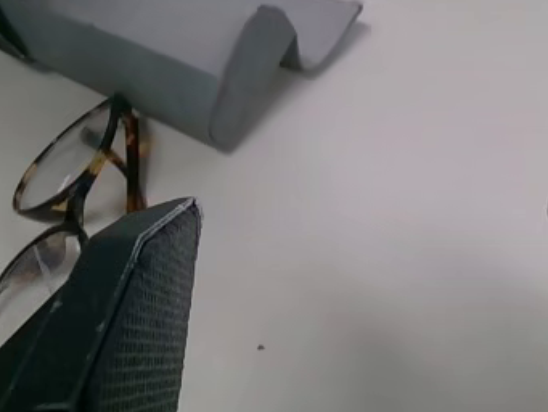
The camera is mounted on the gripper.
The spot at (204,61) lies at roughly 231mm from the camera.
For the spot at (114,271) versus the spot at (184,211), the deeper object is the spot at (184,211).
Ranking the spot at (153,245) and the spot at (418,358) by depth, the farther comes out as the spot at (418,358).
The photo places the spot at (296,52) at a depth of 274mm.
Measured from the camera, the spot at (116,28) is 249mm away.
As the crow flies, the spot at (153,245) to the spot at (296,52) is 209mm.
distance from the spot at (418,358) to the spot at (204,61) is roughly 128mm
